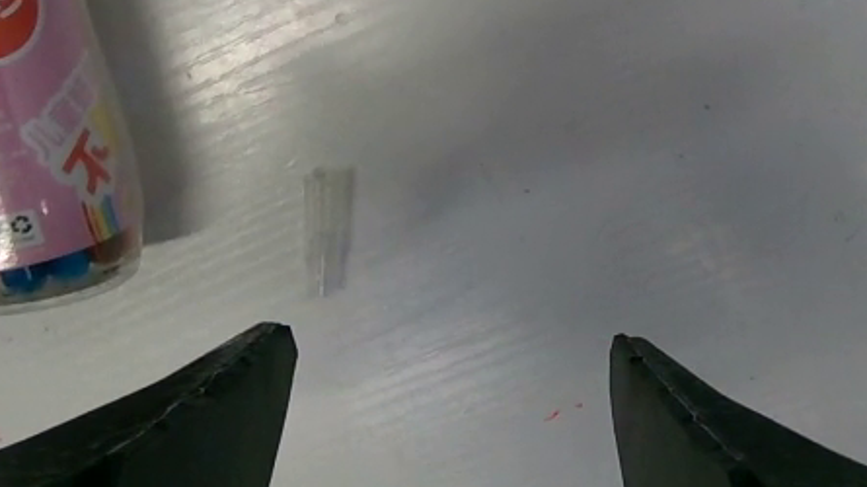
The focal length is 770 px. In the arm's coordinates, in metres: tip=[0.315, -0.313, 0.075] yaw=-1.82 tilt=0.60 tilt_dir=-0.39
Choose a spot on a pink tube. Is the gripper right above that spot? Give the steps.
Pink tube: pixel (0, 80)
Where the gripper would land: (434, 258)
Error right in the picture: about -0.086 m
Error up in the picture: about 0.049 m
Picture right, in the arm's axes = (cos(yaw), sin(yaw)) = (cos(-1.82), sin(-1.82)) = (-0.247, -0.969)
Picture up, in the arm's axes = (-sin(yaw), cos(yaw)) = (0.969, -0.247)
Move = error right * picture right + error up * picture up = -0.086 * (-0.247, -0.969) + 0.049 * (0.969, -0.247) = (0.069, 0.071) m
Goal = tip + move = (0.315, -0.313) + (0.069, 0.071) = (0.384, -0.242) m
Distance to move = sqrt(0.069^2 + 0.071^2) = 0.099 m
Lined up (within 0.02 m)? 0.099 >= 0.02, so no
